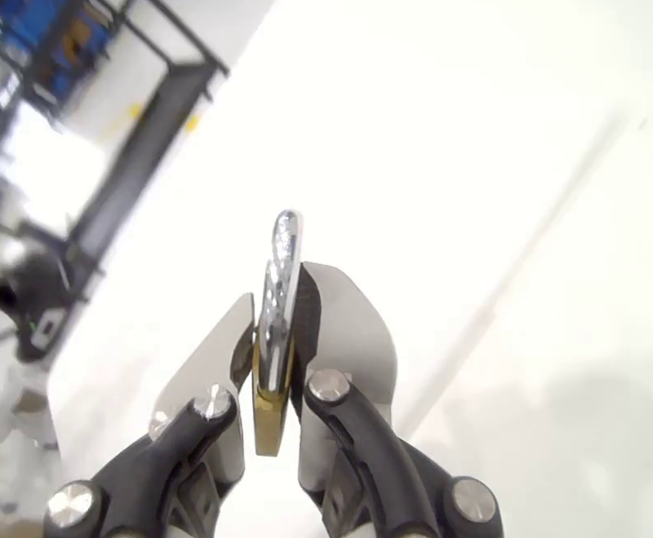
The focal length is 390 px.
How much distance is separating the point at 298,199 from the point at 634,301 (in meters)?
0.22

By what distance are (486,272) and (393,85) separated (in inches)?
6.73

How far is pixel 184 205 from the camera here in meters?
0.43

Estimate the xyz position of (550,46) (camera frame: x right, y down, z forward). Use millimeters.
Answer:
(125, -125, 237)

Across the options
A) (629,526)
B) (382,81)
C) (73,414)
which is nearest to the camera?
(629,526)

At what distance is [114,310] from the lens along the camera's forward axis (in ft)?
1.41

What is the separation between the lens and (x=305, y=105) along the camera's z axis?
0.36 meters

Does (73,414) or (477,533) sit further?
(73,414)

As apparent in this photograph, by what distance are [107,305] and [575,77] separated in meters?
0.48

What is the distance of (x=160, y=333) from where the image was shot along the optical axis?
0.35 m

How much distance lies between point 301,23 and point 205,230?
246 mm

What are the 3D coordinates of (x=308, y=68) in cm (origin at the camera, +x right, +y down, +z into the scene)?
(-1.9, -18.9, 38.5)

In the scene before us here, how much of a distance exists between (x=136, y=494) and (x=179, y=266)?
341 mm

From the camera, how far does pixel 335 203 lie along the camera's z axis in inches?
11.41

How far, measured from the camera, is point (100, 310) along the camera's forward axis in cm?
44.9

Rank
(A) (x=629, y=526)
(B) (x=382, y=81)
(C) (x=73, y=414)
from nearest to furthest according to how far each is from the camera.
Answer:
(A) (x=629, y=526)
(B) (x=382, y=81)
(C) (x=73, y=414)

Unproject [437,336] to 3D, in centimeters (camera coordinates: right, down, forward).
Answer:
(5.6, 3.5, 20.5)

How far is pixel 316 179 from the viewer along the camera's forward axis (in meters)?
0.31

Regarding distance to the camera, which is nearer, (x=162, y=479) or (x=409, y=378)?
(x=162, y=479)

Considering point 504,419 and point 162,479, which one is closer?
point 162,479

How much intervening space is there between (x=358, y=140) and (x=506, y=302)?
0.548ft

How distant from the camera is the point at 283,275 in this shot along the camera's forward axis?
0.09 metres

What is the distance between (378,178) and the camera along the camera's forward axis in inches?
10.80
